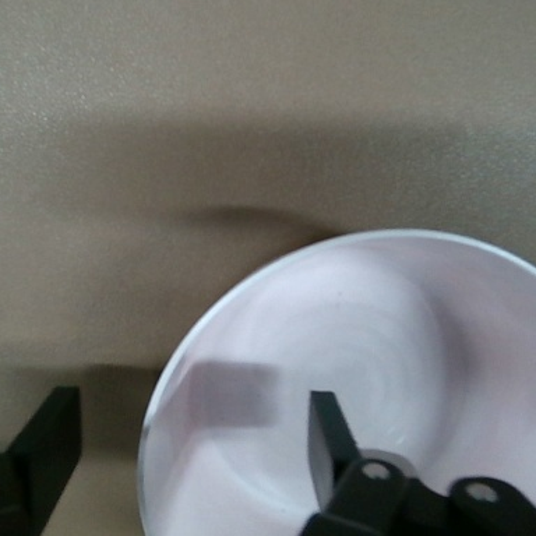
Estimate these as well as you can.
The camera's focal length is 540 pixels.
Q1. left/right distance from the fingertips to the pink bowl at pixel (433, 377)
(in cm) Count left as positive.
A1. -7.5

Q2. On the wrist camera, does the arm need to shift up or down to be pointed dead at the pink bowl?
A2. up

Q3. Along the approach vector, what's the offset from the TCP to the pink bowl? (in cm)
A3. 0.7

